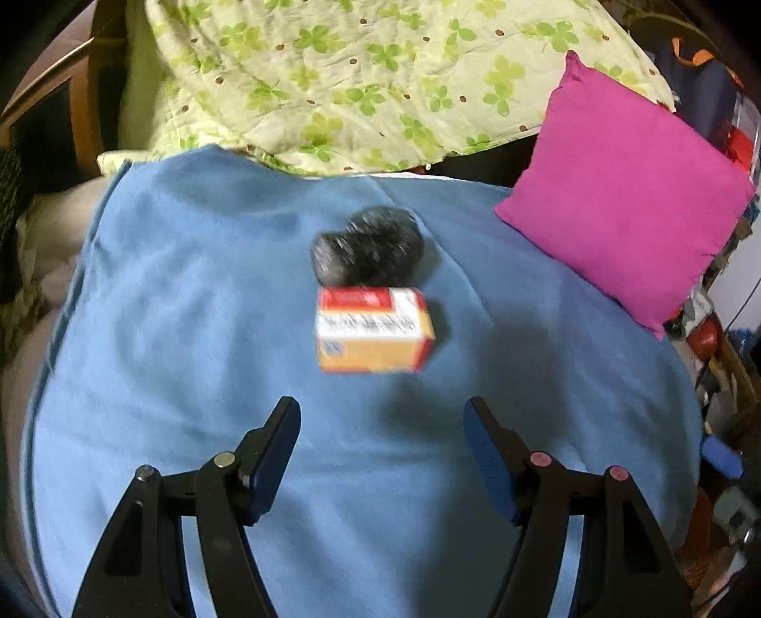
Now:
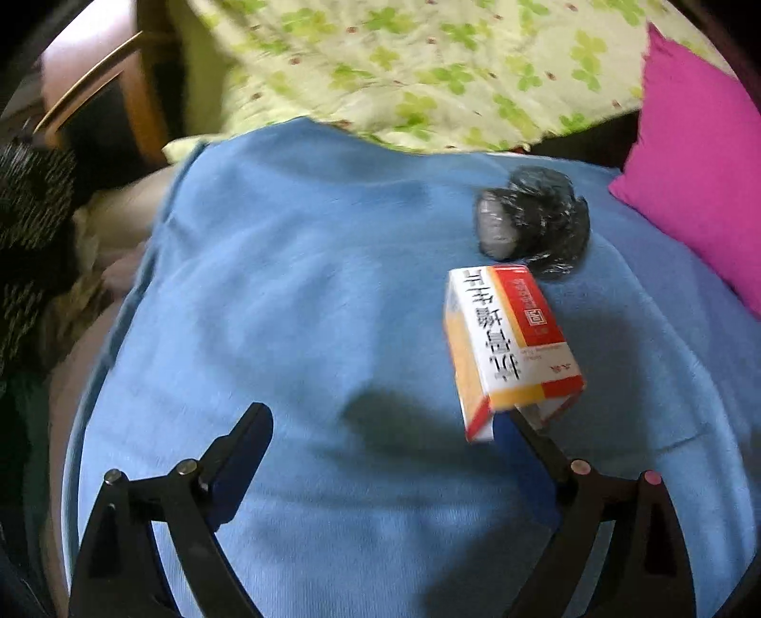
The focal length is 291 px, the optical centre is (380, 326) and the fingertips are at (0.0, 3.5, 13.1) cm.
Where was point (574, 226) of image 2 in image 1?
[408, 259]
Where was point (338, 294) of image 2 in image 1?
[210, 317]
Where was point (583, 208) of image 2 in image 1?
[423, 240]
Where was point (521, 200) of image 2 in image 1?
[353, 240]
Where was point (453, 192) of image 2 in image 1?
[320, 224]
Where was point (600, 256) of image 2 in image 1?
[445, 279]
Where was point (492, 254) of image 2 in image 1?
[326, 284]
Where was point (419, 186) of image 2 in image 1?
[294, 217]
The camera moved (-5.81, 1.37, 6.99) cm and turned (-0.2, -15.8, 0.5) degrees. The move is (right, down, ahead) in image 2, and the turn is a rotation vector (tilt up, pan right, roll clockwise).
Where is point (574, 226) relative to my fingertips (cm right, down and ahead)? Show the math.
In image 1: (408, 259)
Lens distortion: too large to triangulate
Estimated depth ≈ 18.7 cm
Right of the camera ≈ 15.7 cm
Down from the camera ≈ -8.0 cm
Offset = (right, down, depth) − fingertips = (15.7, -8.0, 18.7) − (0.0, 3.5, 13.1) = (15.7, -11.5, 5.6) cm
Between the fingers? no
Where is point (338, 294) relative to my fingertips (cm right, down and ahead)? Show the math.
In image 1: (210, 317)
Lens distortion: too large to triangulate
Estimated depth ≈ 20.6 cm
Right of the camera = (x − centre x) × depth ÷ focal length = (338 − 380) × 20.6 ÷ 291 = -3.0 cm
Down from the camera = (y − centre y) × depth ÷ focal length = (294 − 326) × 20.6 ÷ 291 = -2.3 cm
Offset = (right, down, depth) − fingertips = (-3.0, -2.3, 20.6) − (0.0, 3.5, 13.1) = (-3.0, -5.8, 7.5) cm
Between the fingers? no
